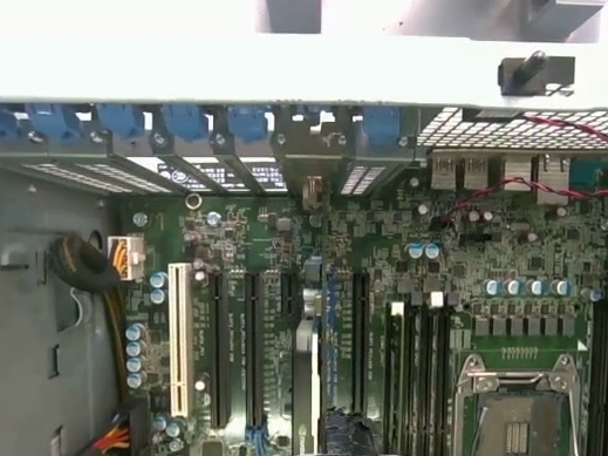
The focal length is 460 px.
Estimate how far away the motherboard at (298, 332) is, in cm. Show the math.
Real size ~ 27.3 cm
Endpoints: (127, 330), (593, 336)
Apparent size = sqrt((593 - 127)**2 + (336 - 330)**2) = 466 px
Distance from the camera = focal length * real size / apparent size = 460 * 27.3 / 466 = 26.9 cm
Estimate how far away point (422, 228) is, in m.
0.27
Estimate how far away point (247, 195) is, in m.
0.26
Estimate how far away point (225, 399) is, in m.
0.27
